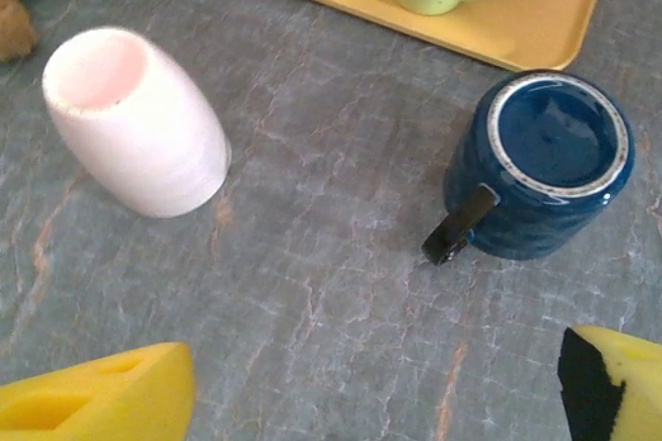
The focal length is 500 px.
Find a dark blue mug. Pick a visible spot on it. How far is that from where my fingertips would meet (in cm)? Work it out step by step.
Where the fingertips would meet: pixel (374, 352), depth ≈ 9.4 cm
Dark blue mug: pixel (542, 161), depth ≈ 24.4 cm
Forward = object depth - fingertip depth = 24.4 - 9.4 = 15.0 cm
Right of the fingertips ≈ 8.4 cm
Down from the fingertips ≈ -3.8 cm
Straight-line distance = √(forward² + right² + down²) = √(15.0² + 8.4² + (-3.8)²) = 17.6 cm
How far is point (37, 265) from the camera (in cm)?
30.2
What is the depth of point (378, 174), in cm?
33.1
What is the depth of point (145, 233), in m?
0.312
